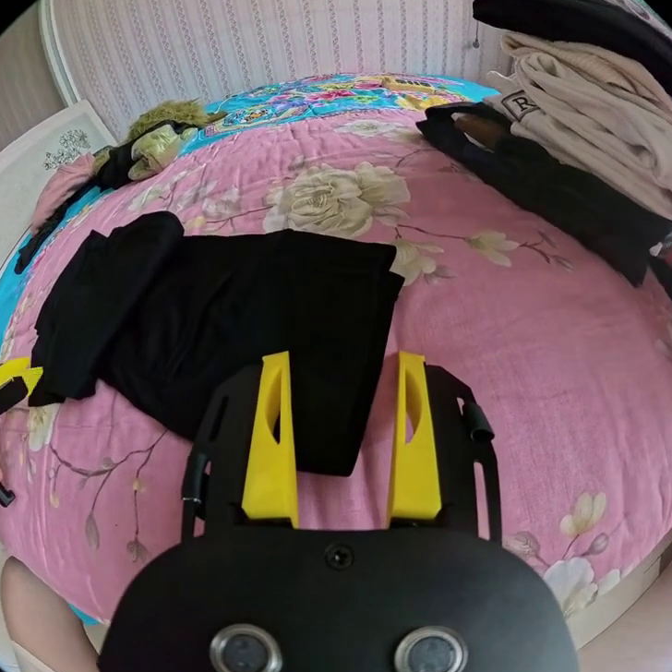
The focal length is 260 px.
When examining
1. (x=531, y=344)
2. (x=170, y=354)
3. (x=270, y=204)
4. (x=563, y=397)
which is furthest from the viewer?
(x=270, y=204)

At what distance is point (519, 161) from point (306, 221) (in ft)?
0.84

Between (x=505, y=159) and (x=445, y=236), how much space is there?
16.9 centimetres

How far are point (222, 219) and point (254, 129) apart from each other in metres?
0.35

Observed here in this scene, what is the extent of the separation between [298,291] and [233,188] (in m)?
0.24

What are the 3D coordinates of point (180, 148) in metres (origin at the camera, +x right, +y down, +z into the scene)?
(-0.352, -0.436, 0.442)

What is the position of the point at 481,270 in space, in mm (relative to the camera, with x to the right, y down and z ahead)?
(112, -52, 179)

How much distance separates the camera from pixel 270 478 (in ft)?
0.21

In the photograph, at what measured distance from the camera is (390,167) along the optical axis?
28.2cm

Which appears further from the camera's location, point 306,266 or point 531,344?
point 306,266

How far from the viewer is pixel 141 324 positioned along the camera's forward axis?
0.19 m

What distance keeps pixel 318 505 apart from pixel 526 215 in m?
0.33

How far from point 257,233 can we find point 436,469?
0.857 feet

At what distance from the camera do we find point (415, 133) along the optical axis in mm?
338

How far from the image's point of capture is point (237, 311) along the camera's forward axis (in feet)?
0.60

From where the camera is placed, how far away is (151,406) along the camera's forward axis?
146 mm

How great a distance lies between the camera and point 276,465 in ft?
0.22

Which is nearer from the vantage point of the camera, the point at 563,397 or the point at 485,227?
the point at 563,397

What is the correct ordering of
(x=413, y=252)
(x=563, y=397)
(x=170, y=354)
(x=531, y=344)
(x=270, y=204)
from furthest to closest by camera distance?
1. (x=270, y=204)
2. (x=413, y=252)
3. (x=170, y=354)
4. (x=531, y=344)
5. (x=563, y=397)

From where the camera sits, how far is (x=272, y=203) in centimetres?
27.7

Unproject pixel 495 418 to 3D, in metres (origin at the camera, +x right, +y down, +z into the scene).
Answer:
(0.090, 0.045, 0.125)

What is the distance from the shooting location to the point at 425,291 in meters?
0.17
